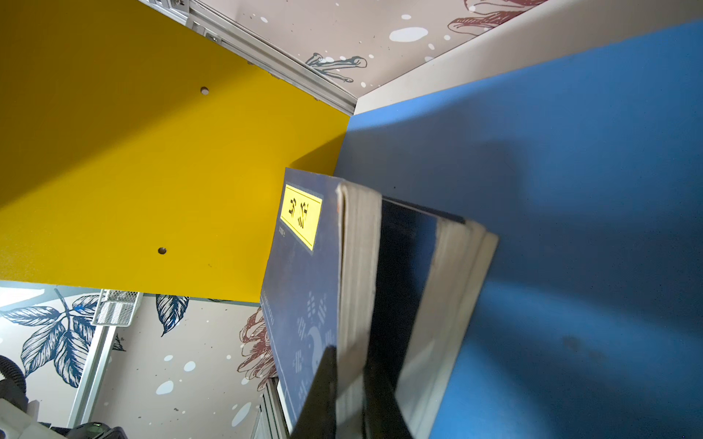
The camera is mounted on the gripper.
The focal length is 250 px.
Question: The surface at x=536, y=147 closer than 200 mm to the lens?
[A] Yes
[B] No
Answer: [A] Yes

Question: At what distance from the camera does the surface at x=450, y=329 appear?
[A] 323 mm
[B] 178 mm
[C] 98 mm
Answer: [C] 98 mm

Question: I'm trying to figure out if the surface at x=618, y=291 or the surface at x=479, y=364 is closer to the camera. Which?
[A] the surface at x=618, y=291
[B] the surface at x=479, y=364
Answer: [A] the surface at x=618, y=291

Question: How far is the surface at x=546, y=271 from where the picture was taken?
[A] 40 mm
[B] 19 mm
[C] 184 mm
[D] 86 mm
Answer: [D] 86 mm

